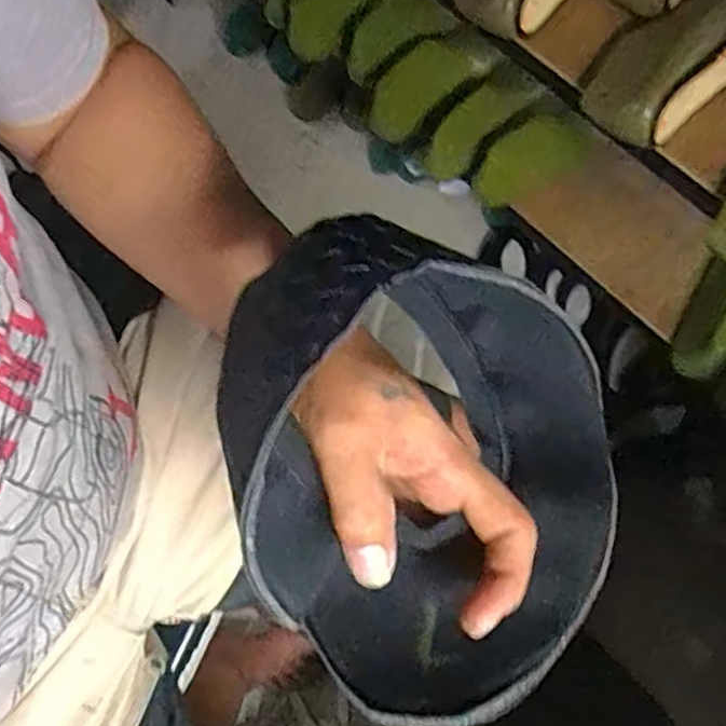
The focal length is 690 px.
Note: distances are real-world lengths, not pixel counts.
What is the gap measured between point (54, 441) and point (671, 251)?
74.2 centimetres

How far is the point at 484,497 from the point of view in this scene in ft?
0.875

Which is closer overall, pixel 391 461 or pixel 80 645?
pixel 391 461

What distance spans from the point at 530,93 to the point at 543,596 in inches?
29.38

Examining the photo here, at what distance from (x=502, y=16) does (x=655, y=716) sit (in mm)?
816

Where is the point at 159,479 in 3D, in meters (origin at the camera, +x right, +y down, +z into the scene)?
(-0.125, 0.072, 0.422)

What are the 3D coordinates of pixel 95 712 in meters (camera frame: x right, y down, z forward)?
(-0.162, 0.212, 0.415)

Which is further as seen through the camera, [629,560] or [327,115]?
[327,115]

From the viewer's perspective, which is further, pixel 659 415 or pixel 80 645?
pixel 659 415

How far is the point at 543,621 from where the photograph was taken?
10.35 inches

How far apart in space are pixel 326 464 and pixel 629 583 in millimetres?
828

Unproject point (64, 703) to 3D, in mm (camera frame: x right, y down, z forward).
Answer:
(-174, 199, 399)

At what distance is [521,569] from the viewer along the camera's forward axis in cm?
25.8

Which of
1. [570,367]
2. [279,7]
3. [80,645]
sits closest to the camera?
[570,367]

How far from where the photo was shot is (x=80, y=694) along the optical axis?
0.407 meters

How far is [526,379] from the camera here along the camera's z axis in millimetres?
307

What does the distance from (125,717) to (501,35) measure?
25.59 inches

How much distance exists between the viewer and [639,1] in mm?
670

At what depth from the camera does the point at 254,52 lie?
121.2 cm

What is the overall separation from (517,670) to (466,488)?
0.070 m

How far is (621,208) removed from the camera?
85.8 centimetres

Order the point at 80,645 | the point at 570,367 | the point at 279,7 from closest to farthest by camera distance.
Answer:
the point at 570,367, the point at 80,645, the point at 279,7

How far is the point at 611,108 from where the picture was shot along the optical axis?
61.0 centimetres
